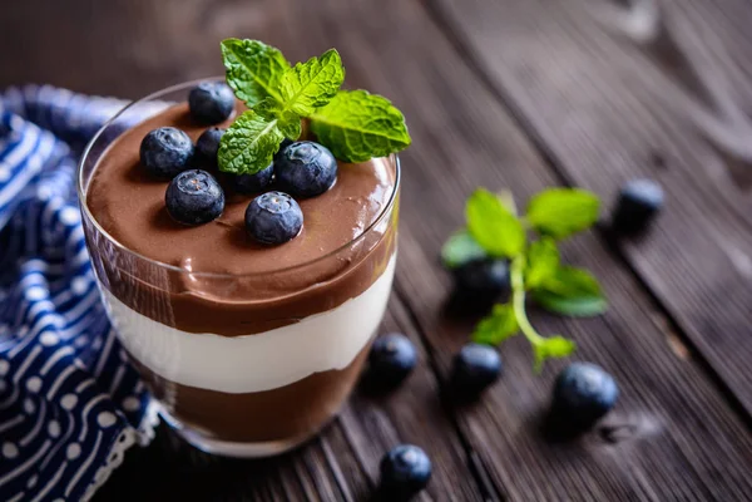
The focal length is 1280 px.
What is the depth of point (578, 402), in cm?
35.4
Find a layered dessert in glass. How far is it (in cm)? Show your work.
Location: (237, 286)
Edge pixels: (97, 136), (345, 399)
Span in pixels = √((345 − 97)² + (399 − 136)²) = 361 px
Real span ≈ 8.7 cm
Distance = focal length × real span / span in pixels = 1280 × 8.7 / 361 = 30.8 cm
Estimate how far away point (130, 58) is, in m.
0.466
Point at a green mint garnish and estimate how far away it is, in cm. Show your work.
Location: (301, 102)
Edge pixels: (236, 94), (406, 129)
Span in pixels = √((406 − 236)² + (129 − 94)²) = 174 px
Real span ≈ 4.3 cm
Distance = focal length × real span / span in pixels = 1280 × 4.3 / 174 = 31.6 cm
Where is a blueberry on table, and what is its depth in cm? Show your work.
Location: (583, 394)
Edge pixels: (554, 418), (608, 374)
Span in pixels = √((608 − 554)² + (418 − 374)²) = 70 px
Real span ≈ 1.9 cm
Distance = focal length × real span / span in pixels = 1280 × 1.9 / 70 = 34.7 cm
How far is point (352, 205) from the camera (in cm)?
30.9
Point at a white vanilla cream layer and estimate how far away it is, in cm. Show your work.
Location: (255, 349)
Edge pixels: (134, 357), (377, 326)
Span in pixels = √((377 − 134)² + (357 − 326)²) = 245 px
Real span ≈ 6.0 cm
Distance = focal length × real span / span in pixels = 1280 × 6.0 / 245 = 31.3 cm
